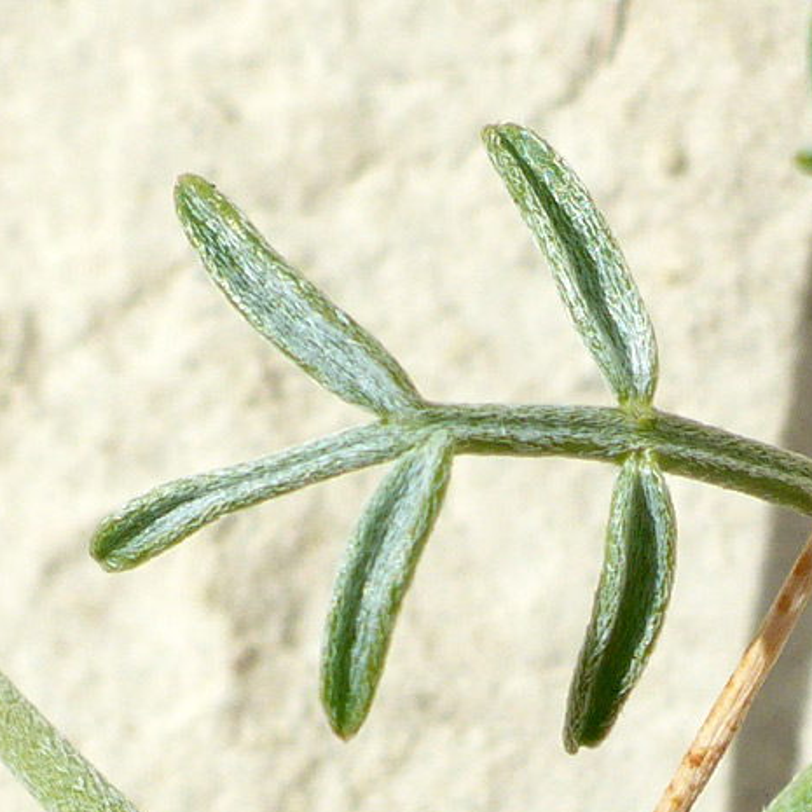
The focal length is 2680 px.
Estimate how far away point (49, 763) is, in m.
0.101
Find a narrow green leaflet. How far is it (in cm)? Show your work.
Location: (233, 491)
Edges: (89, 547), (406, 433)
Size in pixels = √((406 - 89)² + (547 - 433)²) = 337 px
Physical size ≈ 1.1 cm
Distance = focal length × physical size / size in pixels = 2680 × 1.1 / 337 = 8.7 cm
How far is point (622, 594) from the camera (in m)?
0.091
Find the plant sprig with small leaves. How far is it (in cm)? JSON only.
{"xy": [491, 433], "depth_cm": 9.0}
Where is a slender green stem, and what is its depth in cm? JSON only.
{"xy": [702, 467], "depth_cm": 9.1}
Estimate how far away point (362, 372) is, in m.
0.091
